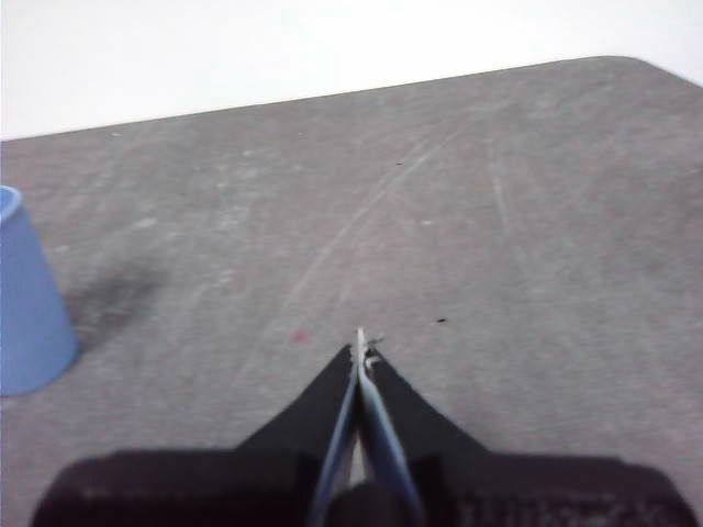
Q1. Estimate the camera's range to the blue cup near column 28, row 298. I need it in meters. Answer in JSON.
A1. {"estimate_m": 0.27}

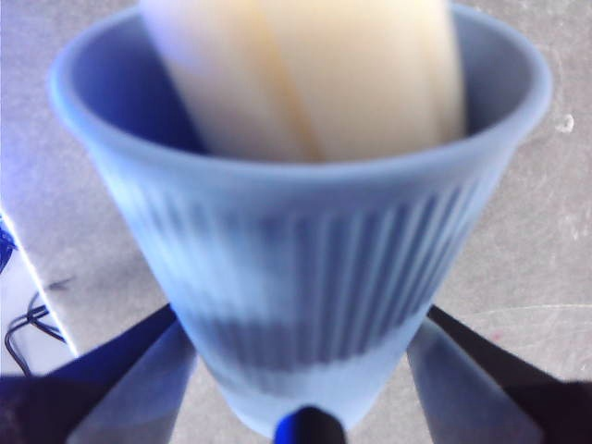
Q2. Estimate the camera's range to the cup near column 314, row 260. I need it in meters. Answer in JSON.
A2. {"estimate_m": 0.06}

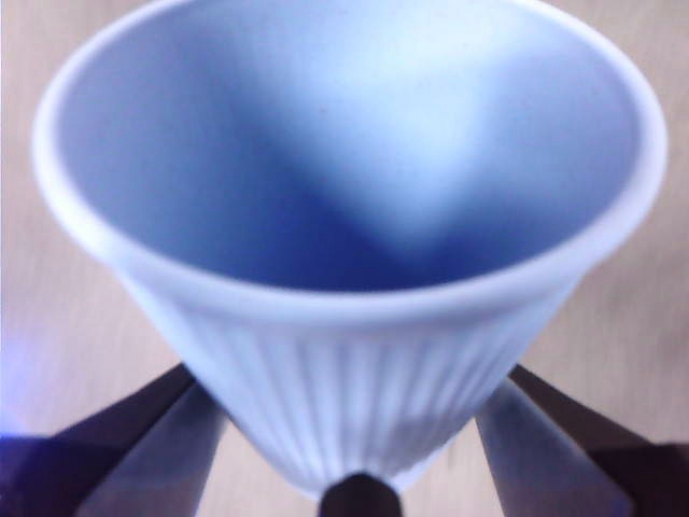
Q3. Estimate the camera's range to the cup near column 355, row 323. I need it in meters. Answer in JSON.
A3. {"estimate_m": 0.05}

